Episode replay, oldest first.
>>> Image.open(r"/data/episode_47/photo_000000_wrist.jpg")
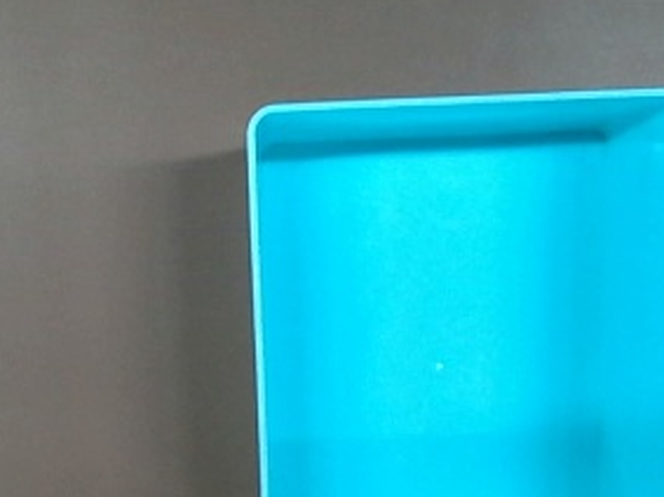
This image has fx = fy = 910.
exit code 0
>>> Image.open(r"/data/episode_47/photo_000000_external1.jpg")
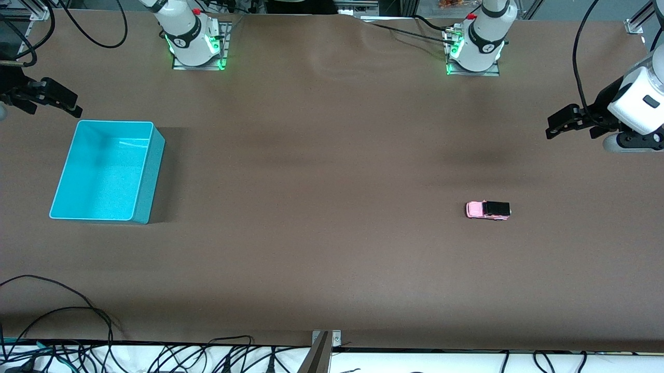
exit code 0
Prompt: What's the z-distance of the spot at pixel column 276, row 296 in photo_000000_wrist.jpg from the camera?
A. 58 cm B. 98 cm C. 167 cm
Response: A. 58 cm

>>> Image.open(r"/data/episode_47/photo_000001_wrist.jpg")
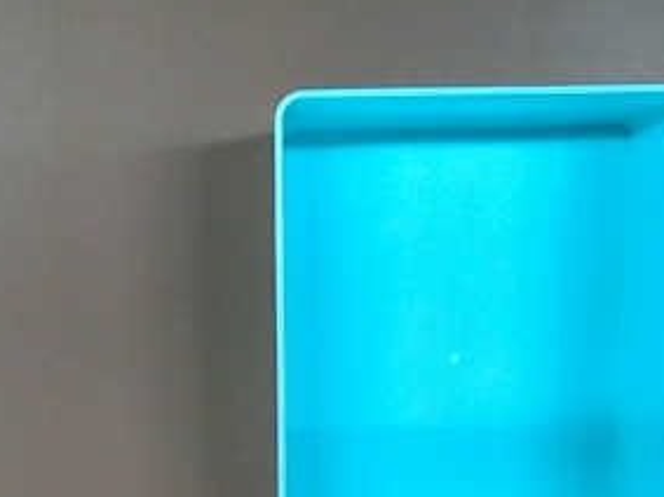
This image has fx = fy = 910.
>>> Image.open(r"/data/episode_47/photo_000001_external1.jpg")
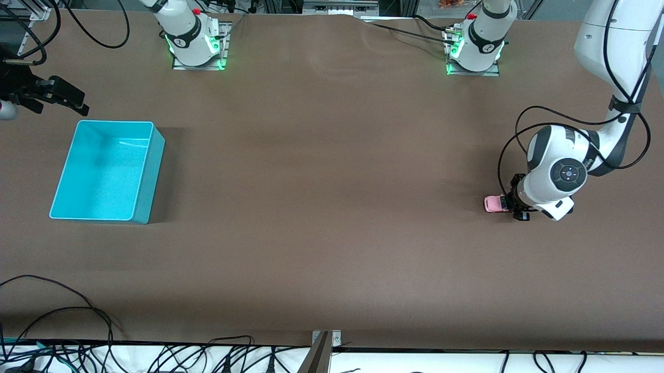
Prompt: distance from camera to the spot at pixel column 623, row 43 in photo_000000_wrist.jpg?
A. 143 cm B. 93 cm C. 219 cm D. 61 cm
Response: D. 61 cm

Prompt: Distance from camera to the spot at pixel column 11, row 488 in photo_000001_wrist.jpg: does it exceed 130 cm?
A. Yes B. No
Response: B. No

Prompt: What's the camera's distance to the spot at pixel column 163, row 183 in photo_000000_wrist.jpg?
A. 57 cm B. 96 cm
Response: A. 57 cm

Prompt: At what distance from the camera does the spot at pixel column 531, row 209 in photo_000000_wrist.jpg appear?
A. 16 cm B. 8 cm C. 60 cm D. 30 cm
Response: C. 60 cm

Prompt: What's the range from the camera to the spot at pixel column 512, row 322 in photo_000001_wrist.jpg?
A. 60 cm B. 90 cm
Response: A. 60 cm

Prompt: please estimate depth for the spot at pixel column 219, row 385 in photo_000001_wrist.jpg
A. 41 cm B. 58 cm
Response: B. 58 cm

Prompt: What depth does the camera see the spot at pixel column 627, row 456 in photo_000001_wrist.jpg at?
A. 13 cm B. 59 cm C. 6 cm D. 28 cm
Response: B. 59 cm

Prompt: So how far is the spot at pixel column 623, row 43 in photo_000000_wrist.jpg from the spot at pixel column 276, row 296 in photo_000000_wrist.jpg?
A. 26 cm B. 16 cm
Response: A. 26 cm

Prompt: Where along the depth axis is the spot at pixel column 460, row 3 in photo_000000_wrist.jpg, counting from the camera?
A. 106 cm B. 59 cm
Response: B. 59 cm

